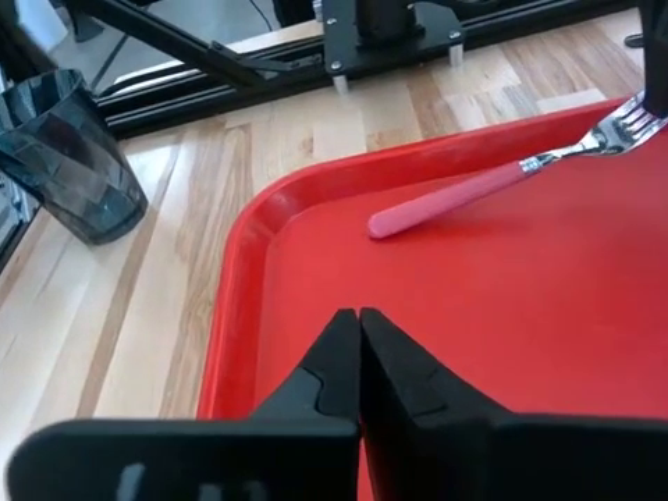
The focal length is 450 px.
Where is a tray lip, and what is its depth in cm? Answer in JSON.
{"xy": [212, 354], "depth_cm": 22.7}
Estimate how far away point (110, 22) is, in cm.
40.1
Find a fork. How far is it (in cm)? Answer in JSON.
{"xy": [629, 125], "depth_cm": 23.5}
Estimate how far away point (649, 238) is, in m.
0.23
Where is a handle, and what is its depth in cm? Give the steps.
Position in the image: (404, 216)
Endpoints: (369, 230), (524, 171)
Apparent span = √((524 - 369)² + (230 - 171)²) = 166 px
Physical span ≈ 9.6 cm
Depth = focal length · physical span / apparent span = 450 · 9.6 / 166 = 26.0 cm
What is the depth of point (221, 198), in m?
0.36
